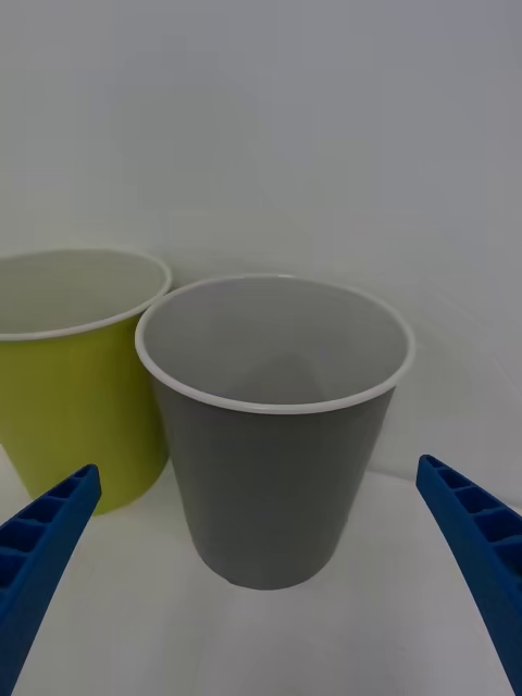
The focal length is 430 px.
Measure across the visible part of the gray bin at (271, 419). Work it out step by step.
Actual size ≈ 26.3 cm
Edge pixels: (193, 540), (300, 280)
Size in the image = √((300 − 193)² + (540 − 280)²) = 281 px
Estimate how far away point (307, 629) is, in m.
0.353
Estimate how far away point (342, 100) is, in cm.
33.6
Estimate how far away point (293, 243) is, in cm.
39.8
